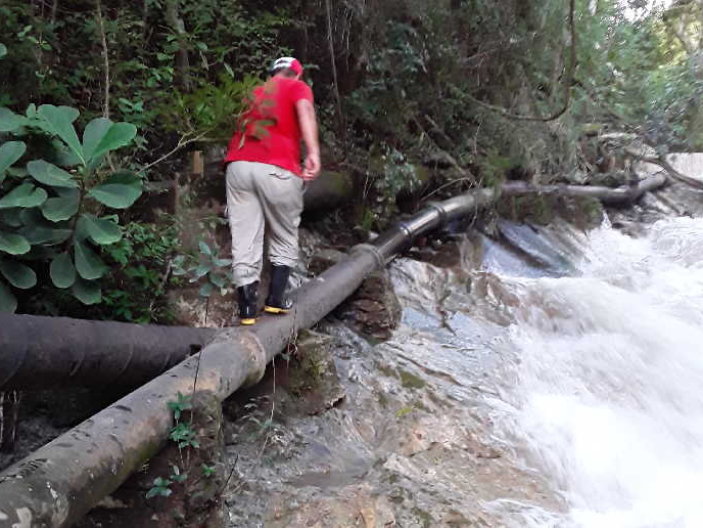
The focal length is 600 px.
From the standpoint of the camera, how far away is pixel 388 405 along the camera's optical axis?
13.2 feet

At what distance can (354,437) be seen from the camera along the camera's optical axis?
3.67 m

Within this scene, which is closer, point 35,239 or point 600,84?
point 35,239

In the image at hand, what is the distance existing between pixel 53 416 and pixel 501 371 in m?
3.38

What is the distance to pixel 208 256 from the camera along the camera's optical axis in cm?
385

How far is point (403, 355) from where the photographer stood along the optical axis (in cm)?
480

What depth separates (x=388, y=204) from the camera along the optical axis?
23.0ft

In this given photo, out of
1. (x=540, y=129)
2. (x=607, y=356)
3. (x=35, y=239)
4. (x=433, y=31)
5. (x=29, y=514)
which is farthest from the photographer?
(x=540, y=129)

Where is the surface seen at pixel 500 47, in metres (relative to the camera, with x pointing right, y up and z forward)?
(1.86, 2.70, 7.55)

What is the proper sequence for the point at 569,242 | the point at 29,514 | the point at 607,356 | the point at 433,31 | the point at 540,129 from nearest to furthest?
1. the point at 29,514
2. the point at 607,356
3. the point at 433,31
4. the point at 540,129
5. the point at 569,242

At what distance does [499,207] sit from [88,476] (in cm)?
875

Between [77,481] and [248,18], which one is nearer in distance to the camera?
[77,481]

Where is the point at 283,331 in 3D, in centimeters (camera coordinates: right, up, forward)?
(-42, -42, 375)

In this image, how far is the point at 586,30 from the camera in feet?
27.3

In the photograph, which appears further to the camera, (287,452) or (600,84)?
(600,84)

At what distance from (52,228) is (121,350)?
669 millimetres

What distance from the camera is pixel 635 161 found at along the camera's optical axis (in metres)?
15.2

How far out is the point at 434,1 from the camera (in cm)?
660

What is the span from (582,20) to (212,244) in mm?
6467

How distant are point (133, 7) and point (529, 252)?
21.7ft

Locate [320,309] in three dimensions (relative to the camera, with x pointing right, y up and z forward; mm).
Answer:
(-227, -331, 4381)

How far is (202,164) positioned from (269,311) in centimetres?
126

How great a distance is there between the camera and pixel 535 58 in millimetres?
7806
